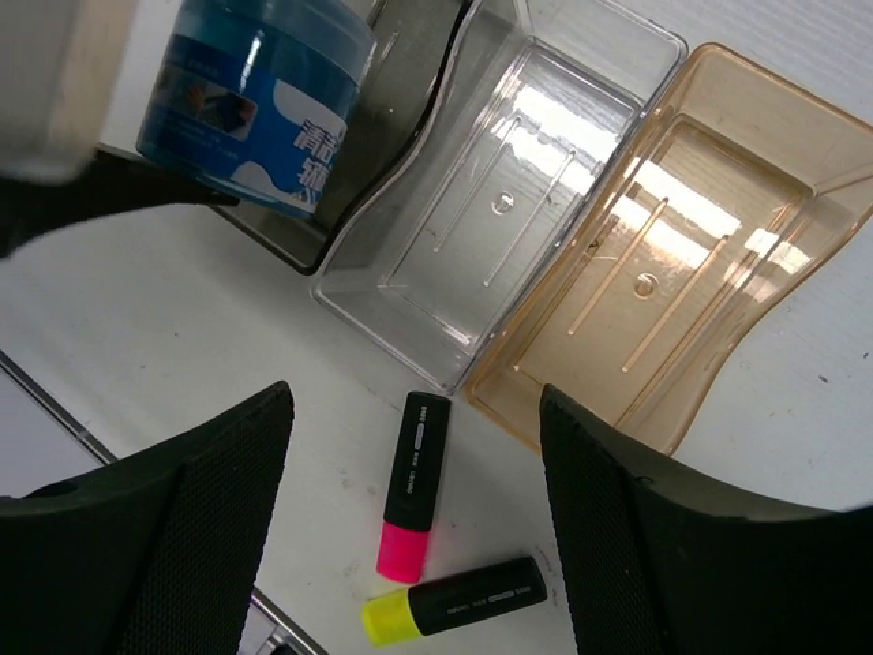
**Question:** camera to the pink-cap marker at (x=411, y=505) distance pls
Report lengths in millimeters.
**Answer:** 288 mm

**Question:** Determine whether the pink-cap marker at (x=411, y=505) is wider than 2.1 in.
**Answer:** nope

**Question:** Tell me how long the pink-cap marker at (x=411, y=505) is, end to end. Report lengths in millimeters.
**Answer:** 105 mm

